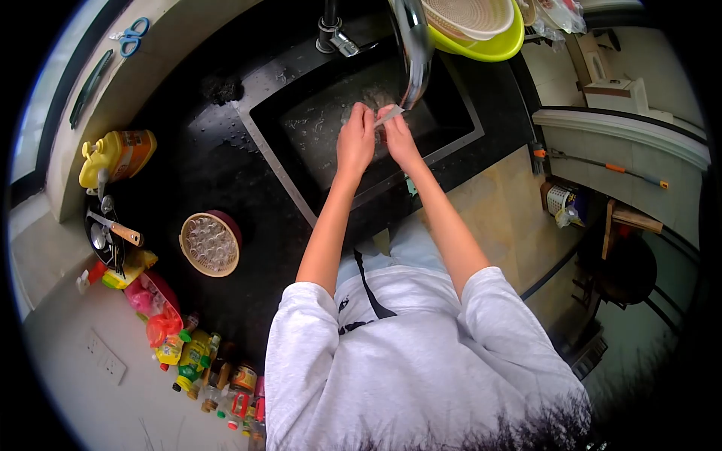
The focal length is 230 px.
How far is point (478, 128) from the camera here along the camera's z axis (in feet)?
1.643

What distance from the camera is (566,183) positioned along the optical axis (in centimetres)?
128.1

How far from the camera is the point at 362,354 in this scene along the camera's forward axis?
0.976 ft

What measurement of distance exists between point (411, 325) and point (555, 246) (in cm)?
245.7

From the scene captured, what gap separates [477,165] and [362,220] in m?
0.333

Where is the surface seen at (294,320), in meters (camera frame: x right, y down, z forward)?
(-0.101, 0.143, 0.312)

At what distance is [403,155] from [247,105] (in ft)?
1.156

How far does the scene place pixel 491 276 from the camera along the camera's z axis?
319mm

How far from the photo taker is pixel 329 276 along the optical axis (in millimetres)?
369

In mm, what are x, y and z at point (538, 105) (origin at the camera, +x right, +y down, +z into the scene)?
(1306, -886, 1181)

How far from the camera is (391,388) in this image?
232mm

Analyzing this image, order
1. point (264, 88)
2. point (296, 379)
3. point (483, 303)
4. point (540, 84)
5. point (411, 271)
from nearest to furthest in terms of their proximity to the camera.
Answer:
point (296, 379) < point (483, 303) < point (264, 88) < point (411, 271) < point (540, 84)

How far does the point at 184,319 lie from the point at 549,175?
243.2 cm

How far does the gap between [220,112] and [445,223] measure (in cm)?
53.1

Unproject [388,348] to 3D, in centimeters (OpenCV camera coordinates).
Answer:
(3.6, 18.2, 30.4)

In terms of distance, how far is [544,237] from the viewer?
174.2 cm

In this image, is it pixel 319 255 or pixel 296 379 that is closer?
pixel 296 379

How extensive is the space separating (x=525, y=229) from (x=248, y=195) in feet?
6.715

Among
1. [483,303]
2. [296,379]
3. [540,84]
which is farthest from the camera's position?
[540,84]

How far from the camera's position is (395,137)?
0.390m

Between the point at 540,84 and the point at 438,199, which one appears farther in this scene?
the point at 540,84

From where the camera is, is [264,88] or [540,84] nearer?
[264,88]

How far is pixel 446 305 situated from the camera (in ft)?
1.488
